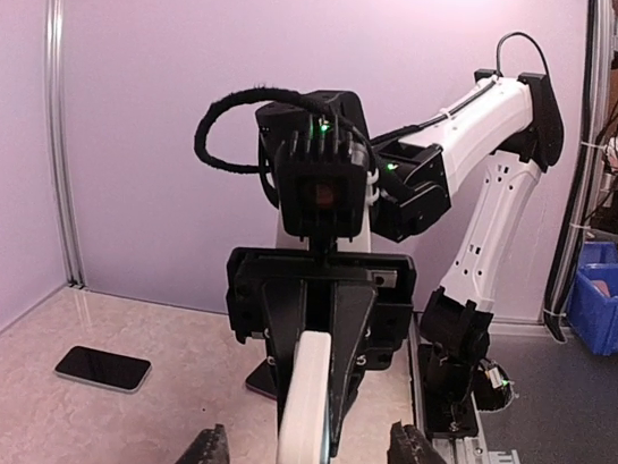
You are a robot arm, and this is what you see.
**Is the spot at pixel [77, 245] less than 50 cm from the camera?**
no

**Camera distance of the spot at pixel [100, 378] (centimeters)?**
49

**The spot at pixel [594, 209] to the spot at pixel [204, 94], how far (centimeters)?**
72

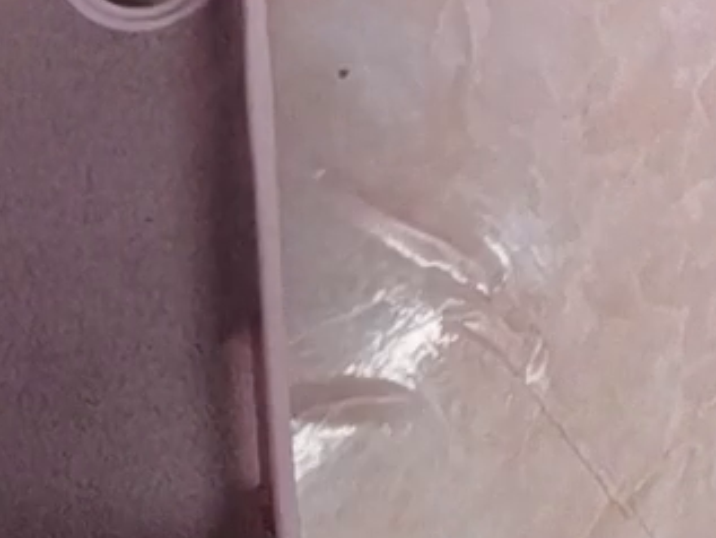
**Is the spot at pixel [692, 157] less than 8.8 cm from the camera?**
no

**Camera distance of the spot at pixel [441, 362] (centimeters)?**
14

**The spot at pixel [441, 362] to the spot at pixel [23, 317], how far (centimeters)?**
7

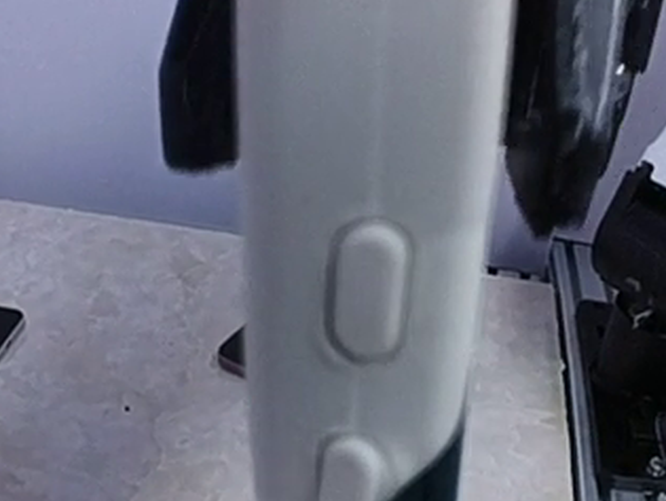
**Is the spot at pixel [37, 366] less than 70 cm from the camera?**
yes

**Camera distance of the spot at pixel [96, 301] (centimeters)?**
54

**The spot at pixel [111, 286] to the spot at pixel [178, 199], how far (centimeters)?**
19

